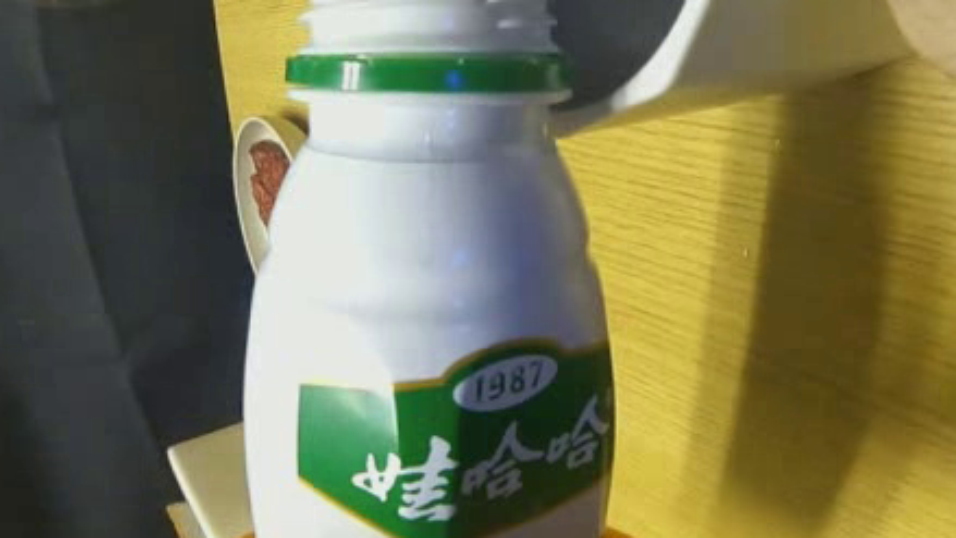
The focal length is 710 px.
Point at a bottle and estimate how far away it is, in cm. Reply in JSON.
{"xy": [423, 338], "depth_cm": 8.2}
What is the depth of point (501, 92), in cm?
8.2
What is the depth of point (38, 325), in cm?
69.3
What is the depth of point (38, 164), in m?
0.66
